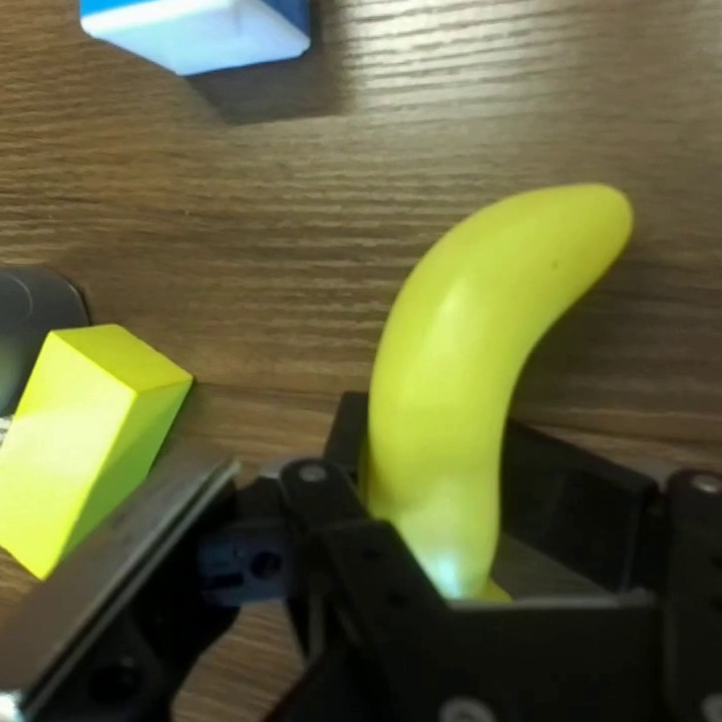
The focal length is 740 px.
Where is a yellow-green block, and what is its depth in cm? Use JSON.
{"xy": [104, 394], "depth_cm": 18.3}
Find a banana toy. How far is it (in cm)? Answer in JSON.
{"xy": [514, 264], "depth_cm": 13.8}
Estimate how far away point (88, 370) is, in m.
0.185
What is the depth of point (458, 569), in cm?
13.8
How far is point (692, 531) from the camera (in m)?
0.104
